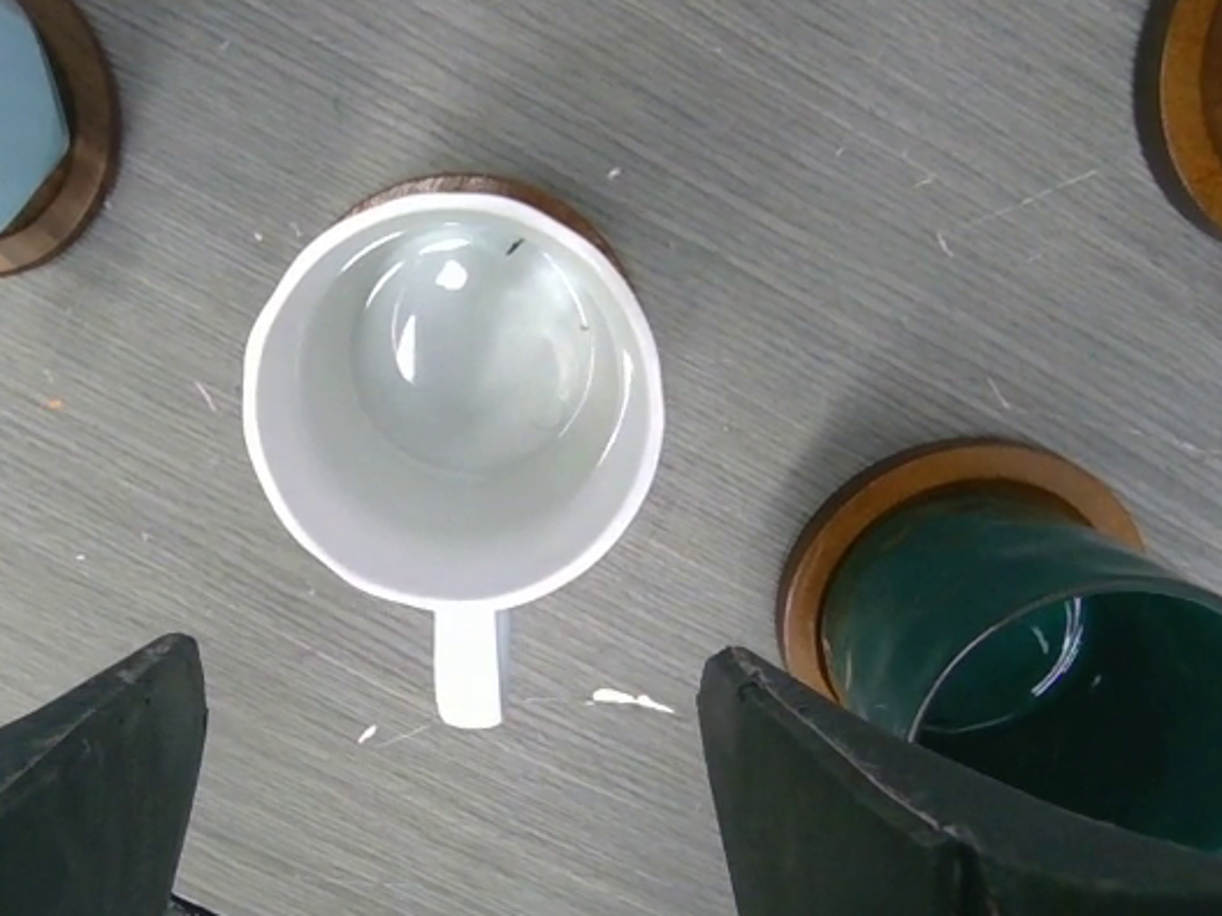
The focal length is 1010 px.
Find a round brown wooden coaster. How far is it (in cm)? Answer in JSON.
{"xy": [977, 462], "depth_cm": 29.2}
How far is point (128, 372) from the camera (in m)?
0.308
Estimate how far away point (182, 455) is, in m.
0.315
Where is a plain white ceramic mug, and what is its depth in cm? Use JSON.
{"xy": [451, 362], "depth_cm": 29.6}
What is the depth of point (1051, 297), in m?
0.286
